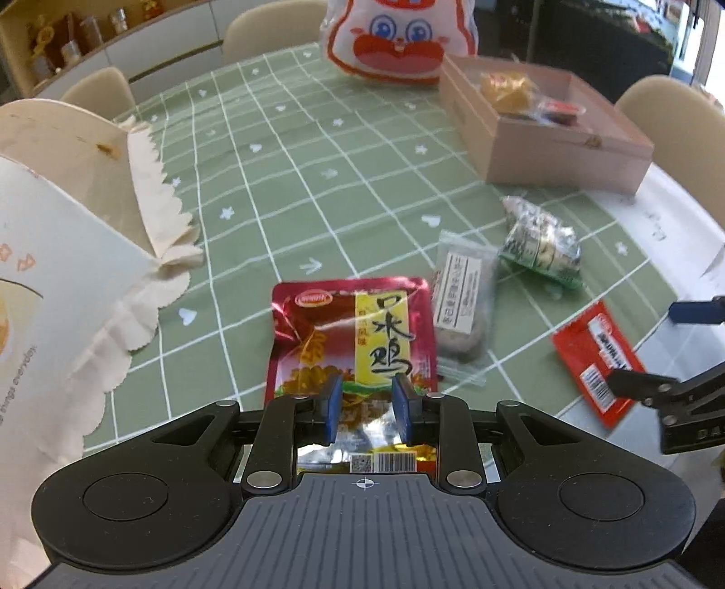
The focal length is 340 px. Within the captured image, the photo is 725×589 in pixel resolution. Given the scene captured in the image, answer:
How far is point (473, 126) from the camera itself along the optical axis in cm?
29.0

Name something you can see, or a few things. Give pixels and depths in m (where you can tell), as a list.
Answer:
- clear-wrapped brown bar [461,303]
- large white paper carton [59,253]
- red chicken packet [354,335]: 0.192 m
- rabbit-face bag [399,41]: 0.358 m
- green-and-silver packet [538,239]: 0.217 m

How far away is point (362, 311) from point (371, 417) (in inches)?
2.43

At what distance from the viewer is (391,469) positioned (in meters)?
0.164

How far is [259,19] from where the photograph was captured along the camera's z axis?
2.283 ft

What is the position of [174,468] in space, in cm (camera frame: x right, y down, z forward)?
(-4.1, 3.7, 5.8)

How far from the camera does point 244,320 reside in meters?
0.221

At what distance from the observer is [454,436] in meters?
0.076

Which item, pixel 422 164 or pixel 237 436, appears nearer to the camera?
pixel 237 436

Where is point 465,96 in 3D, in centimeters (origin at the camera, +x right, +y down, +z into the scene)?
(10.6, -21.2, 29.7)

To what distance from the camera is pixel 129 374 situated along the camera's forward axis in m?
0.201

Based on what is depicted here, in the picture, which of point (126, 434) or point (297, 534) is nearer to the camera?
point (297, 534)

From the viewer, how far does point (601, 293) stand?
0.708 ft

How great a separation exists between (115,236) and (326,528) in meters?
0.271

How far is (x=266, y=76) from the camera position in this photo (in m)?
0.494

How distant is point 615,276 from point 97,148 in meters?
0.570

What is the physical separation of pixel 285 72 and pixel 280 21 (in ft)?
1.544
